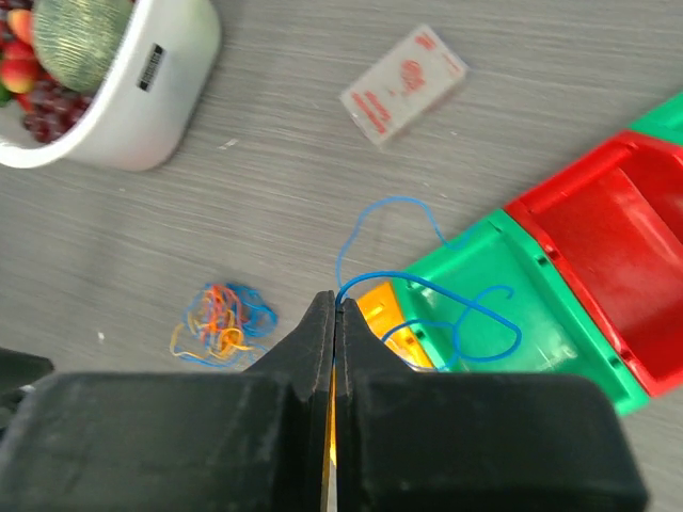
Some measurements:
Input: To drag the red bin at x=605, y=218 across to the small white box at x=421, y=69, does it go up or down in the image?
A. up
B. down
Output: A
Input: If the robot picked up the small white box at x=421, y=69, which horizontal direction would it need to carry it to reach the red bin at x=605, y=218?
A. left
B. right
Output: B
